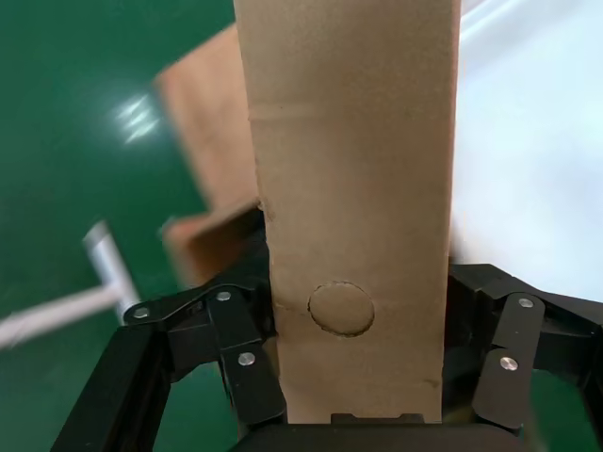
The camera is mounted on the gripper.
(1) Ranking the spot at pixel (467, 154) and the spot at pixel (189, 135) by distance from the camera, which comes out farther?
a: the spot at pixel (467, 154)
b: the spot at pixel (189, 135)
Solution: b
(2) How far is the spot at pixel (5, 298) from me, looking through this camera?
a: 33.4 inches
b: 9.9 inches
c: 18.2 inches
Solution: a
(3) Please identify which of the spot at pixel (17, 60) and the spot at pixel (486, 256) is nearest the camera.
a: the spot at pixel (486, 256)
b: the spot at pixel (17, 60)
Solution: a
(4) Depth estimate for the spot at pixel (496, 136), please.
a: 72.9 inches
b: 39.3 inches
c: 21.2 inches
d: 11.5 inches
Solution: c
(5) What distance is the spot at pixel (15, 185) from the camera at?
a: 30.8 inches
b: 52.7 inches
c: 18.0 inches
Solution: a
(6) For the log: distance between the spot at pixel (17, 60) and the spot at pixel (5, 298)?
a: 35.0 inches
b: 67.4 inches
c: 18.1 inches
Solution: c
